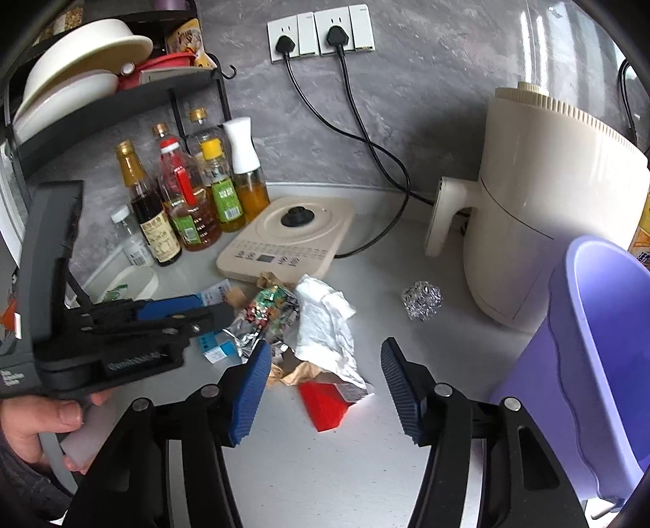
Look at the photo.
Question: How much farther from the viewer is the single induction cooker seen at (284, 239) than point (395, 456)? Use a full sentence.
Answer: From the viewpoint, the single induction cooker seen at (284, 239) is farther than point (395, 456) by approximately 20.3 centimeters.

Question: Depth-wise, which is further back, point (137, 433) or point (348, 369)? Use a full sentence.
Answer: When point (137, 433) and point (348, 369) are compared by camera distance, the farther is point (348, 369).

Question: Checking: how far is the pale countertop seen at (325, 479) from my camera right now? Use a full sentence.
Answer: From the viewpoint of this photo, the pale countertop seen at (325, 479) is 16.1 centimeters away.

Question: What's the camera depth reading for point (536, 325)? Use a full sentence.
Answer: Seen from the camera, point (536, 325) lies at a depth of 20.7 centimeters.

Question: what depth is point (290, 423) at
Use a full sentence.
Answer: From the lens, point (290, 423) is about 20.4 centimeters away.

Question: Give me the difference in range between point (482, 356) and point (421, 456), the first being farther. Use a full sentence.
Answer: From the viewpoint, point (482, 356) is farther than point (421, 456) by approximately 6.0 centimeters.

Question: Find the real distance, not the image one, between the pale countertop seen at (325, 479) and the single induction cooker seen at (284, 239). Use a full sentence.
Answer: The pale countertop seen at (325, 479) and the single induction cooker seen at (284, 239) are 31.8 centimeters apart.

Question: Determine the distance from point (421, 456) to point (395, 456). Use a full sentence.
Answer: A straight line from point (421, 456) to point (395, 456) would be 2.3 centimeters long.

